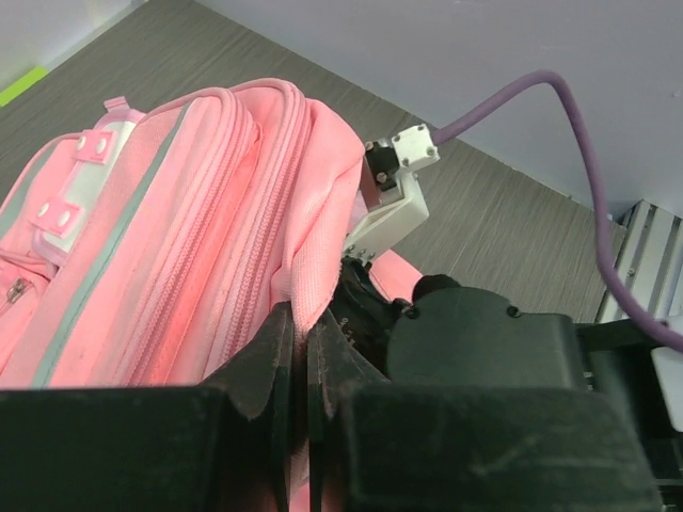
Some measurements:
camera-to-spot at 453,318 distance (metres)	0.167
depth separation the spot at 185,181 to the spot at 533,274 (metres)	0.367
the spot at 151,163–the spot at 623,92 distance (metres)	0.504
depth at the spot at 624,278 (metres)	0.537
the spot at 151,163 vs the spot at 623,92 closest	spot at 151,163
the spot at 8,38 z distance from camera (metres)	0.508
